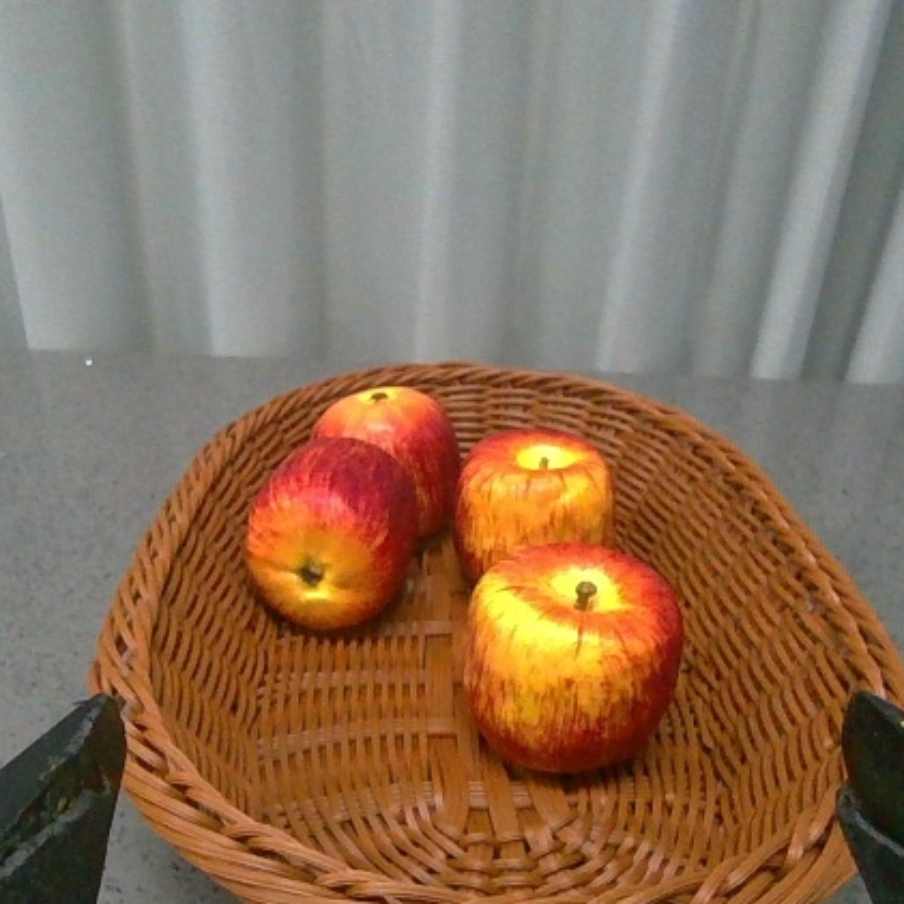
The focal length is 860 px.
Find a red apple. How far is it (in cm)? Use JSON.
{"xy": [333, 516], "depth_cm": 31.3}
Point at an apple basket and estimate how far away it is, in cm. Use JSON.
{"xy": [314, 767], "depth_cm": 27.9}
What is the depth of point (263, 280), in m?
0.653
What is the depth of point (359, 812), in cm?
26.5
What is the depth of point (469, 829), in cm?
26.2
